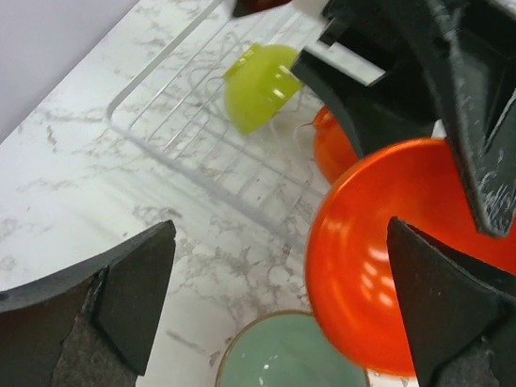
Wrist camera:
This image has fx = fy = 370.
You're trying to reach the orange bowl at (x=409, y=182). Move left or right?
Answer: That's right.
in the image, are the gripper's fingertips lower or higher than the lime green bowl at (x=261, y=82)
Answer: The gripper's fingertips are lower in the image.
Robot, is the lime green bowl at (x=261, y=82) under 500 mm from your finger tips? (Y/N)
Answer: Y
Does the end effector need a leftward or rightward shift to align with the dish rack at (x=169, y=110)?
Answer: Left, that's it.
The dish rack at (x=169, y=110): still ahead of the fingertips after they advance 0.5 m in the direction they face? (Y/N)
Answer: N
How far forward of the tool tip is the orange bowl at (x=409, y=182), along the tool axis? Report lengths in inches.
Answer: 1.4 in in the pointing direction.
